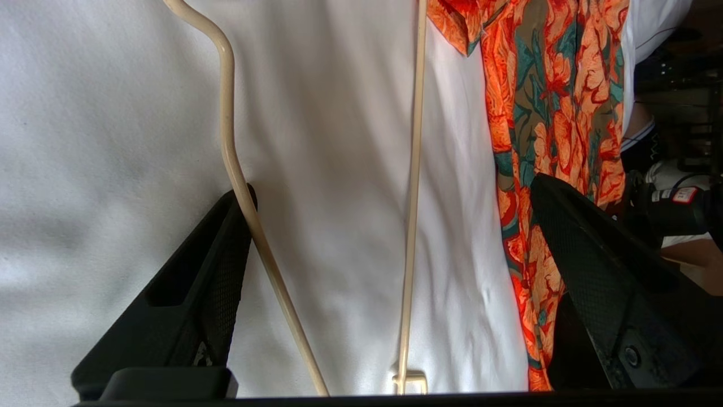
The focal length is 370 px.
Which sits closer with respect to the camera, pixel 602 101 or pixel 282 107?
pixel 282 107

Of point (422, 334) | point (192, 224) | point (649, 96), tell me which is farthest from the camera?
point (649, 96)

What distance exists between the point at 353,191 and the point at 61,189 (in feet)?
0.329

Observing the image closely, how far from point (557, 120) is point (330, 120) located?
317mm

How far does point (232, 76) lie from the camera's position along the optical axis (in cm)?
10.8

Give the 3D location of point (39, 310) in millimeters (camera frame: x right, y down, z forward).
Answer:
(-71, 23, 81)

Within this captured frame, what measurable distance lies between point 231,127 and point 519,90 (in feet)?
0.861

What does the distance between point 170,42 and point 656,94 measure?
176.9 cm

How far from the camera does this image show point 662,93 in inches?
53.34

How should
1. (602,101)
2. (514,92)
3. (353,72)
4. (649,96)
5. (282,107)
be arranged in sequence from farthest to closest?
1. (649,96)
2. (602,101)
3. (514,92)
4. (353,72)
5. (282,107)

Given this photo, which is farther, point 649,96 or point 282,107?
point 649,96

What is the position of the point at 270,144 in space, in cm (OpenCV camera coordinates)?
(-3.1, -2.2, 12.6)

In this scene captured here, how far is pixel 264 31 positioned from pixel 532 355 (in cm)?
35.2

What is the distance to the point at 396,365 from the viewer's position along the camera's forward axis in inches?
7.35

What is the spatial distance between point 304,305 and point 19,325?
81mm

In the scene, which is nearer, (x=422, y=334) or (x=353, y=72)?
(x=353, y=72)

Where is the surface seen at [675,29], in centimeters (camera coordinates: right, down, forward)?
(107.8, -61.1, 124.3)

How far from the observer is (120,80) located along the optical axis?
8.7 centimetres

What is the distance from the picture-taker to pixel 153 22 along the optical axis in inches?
3.68

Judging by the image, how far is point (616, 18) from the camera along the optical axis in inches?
21.42

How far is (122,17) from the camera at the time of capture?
0.088m

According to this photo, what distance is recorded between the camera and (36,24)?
0.076 meters

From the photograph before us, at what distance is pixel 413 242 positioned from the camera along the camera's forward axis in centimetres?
19.1
